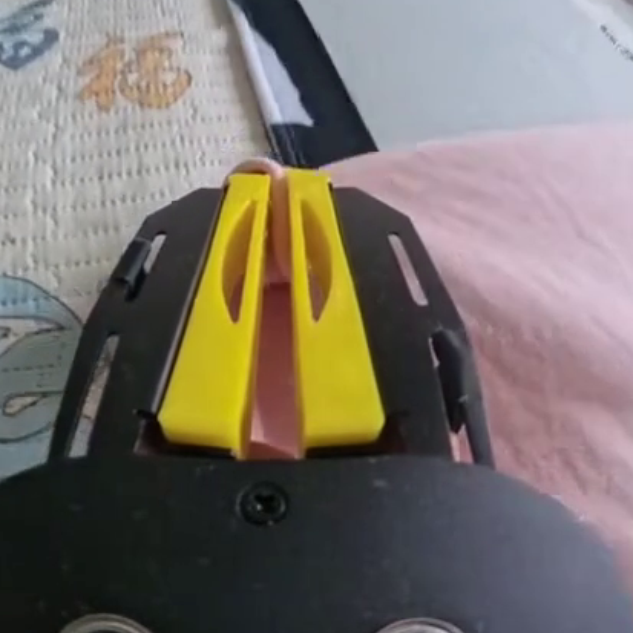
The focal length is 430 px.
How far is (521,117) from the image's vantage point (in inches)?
11.71

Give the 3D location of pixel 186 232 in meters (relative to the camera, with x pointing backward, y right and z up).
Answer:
(-0.095, -0.030, 0.019)

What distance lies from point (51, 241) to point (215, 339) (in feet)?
0.487

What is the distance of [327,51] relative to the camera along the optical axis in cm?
25.5

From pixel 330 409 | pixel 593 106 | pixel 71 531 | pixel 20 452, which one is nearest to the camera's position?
pixel 71 531

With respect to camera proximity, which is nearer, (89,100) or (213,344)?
(213,344)

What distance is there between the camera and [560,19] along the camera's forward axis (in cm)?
42.0

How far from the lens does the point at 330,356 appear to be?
3.10 inches

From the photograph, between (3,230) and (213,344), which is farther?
(3,230)

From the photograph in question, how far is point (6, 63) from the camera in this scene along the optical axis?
0.633ft

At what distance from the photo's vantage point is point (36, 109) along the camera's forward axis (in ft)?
0.630

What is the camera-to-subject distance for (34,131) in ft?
0.617

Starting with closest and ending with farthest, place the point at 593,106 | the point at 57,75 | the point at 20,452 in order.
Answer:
the point at 20,452, the point at 57,75, the point at 593,106

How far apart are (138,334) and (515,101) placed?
34.7 centimetres

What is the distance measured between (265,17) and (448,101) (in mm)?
148

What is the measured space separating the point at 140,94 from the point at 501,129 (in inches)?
10.02

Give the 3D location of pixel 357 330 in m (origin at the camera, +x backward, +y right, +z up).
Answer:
(-0.082, 0.008, -0.003)

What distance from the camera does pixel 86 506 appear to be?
0.174 feet

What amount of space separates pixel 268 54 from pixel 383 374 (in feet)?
0.804

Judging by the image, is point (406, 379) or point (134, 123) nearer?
point (406, 379)

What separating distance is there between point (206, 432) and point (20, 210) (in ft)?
0.583

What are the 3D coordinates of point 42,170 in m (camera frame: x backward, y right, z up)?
(-0.184, -0.142, 0.066)

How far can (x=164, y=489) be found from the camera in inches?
2.23
